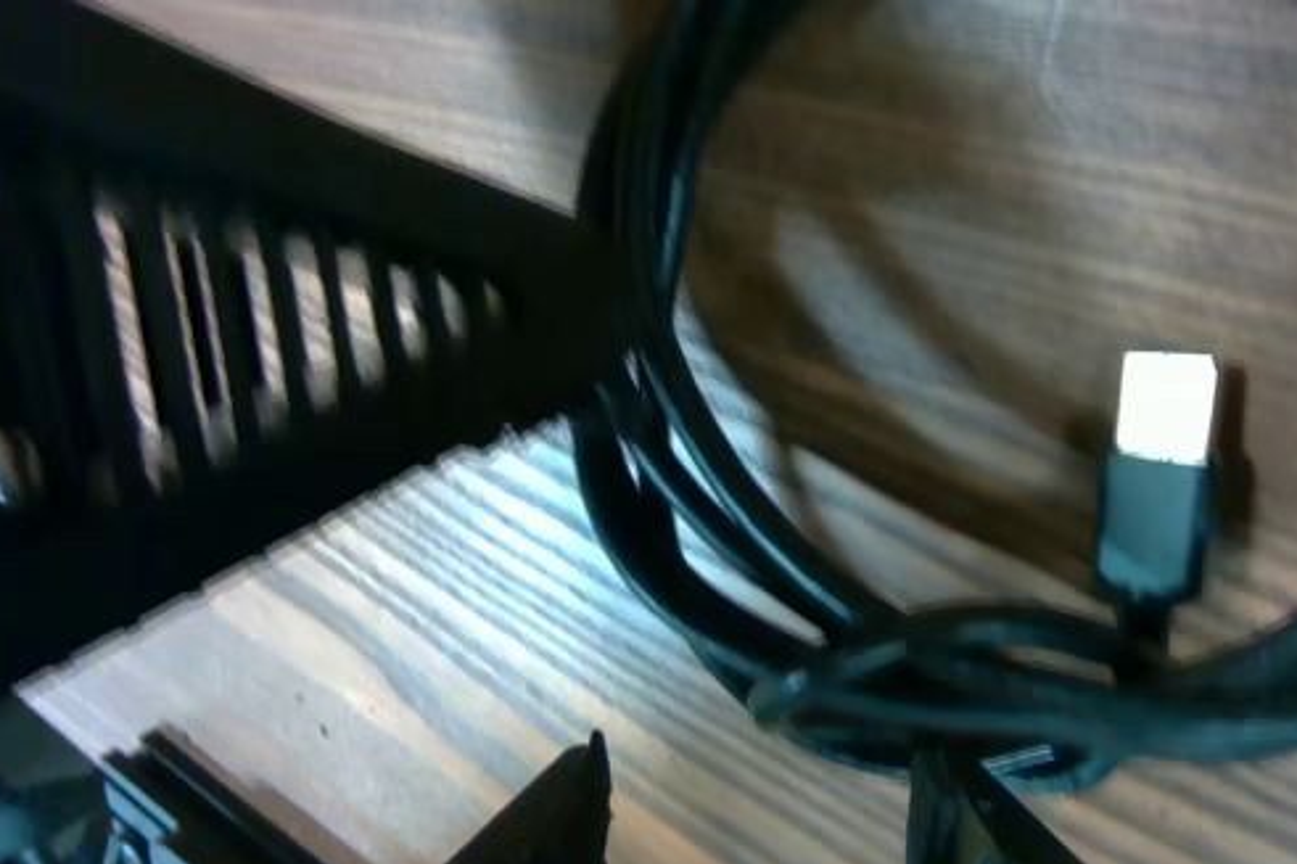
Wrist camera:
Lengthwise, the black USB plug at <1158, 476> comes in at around 1.4 in.
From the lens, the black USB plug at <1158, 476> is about 4.4 in away.
